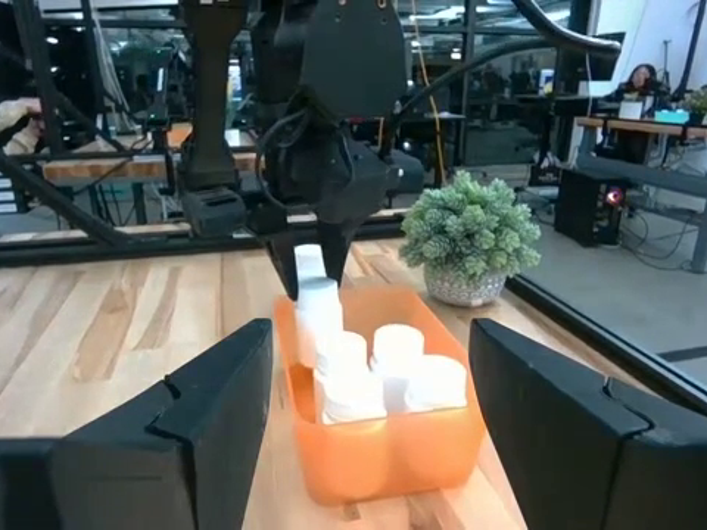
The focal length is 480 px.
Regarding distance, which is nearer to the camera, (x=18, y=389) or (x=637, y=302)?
(x=18, y=389)

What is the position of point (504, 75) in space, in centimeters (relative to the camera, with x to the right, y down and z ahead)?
(136.6, -171.9, 437.3)

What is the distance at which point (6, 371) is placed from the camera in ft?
1.397

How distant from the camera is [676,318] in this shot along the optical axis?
2.540 m

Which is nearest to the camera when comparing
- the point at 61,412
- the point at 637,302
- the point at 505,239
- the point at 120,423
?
the point at 120,423

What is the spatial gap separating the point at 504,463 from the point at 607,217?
3.839 m

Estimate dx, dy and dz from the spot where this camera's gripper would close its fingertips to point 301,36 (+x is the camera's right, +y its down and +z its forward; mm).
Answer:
(-34, -139, 141)

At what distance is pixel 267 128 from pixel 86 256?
0.499 metres

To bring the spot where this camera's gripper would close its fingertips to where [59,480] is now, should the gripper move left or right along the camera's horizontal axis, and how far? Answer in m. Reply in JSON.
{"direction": "left", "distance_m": 0.028}

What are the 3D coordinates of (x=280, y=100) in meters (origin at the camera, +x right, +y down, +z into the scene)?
(-0.049, -0.110, 0.318)

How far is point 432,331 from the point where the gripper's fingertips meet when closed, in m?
0.296

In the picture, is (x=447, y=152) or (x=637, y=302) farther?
(x=447, y=152)

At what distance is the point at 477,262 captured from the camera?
1.623 ft

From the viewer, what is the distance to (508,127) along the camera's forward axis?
4.501 meters

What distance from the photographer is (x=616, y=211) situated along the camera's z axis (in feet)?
11.316

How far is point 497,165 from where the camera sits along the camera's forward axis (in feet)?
15.208

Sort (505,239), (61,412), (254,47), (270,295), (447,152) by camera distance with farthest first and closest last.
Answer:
(447,152)
(270,295)
(505,239)
(61,412)
(254,47)

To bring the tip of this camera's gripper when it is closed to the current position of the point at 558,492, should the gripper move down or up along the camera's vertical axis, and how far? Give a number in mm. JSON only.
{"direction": "down", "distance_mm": 17}

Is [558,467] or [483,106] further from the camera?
[483,106]

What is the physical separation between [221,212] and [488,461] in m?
0.253

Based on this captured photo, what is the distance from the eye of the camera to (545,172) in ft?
14.517

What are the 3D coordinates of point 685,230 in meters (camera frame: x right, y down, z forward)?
(2.501, -0.262, 3.673)

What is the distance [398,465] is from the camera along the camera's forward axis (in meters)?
0.297

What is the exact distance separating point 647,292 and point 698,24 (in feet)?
8.578

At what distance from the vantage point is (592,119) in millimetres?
3423

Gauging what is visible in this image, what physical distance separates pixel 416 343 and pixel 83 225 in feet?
1.865

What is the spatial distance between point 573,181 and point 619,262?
0.680 metres
